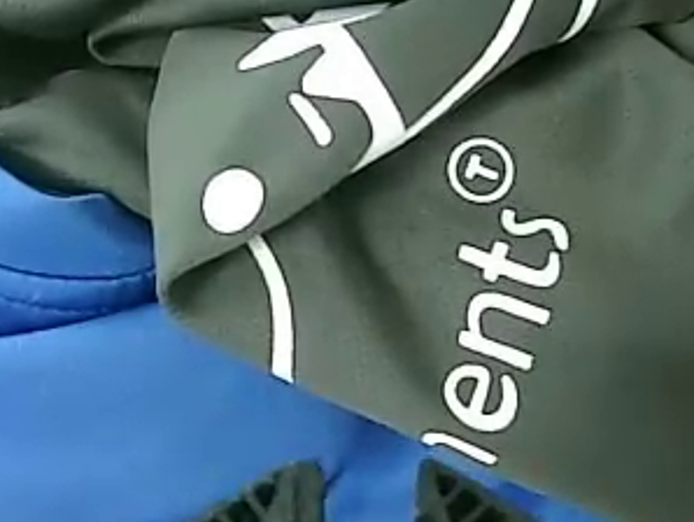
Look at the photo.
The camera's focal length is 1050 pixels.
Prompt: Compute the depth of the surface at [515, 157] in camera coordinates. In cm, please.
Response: 19.4 centimetres

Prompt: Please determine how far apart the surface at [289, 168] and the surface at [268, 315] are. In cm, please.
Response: 2.6 centimetres

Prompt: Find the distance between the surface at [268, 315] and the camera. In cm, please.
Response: 17.8 centimetres

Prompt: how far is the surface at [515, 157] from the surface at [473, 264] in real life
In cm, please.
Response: 2.2 centimetres

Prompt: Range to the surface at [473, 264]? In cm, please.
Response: 18.9 centimetres

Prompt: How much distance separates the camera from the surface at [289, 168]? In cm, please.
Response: 17.0 centimetres

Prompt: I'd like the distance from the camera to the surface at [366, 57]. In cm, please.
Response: 17.1 centimetres

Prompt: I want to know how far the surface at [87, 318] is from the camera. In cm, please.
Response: 19.3 centimetres

